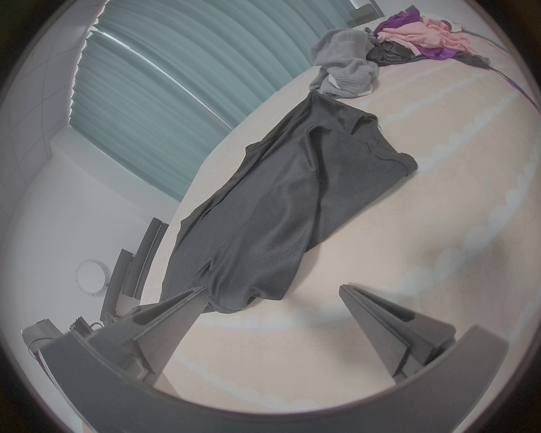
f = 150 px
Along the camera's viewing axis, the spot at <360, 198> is 11.4 cm out.
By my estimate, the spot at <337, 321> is 8.2 cm from the camera.
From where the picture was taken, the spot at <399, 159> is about 10.1 cm away.
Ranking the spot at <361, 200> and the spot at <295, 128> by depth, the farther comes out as the spot at <295, 128>.
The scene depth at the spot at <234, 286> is 13.7 cm.
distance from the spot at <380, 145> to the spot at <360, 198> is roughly 6.9 cm
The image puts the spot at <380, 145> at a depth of 12.0 cm.
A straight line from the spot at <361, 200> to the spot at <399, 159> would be 5.6 cm long.
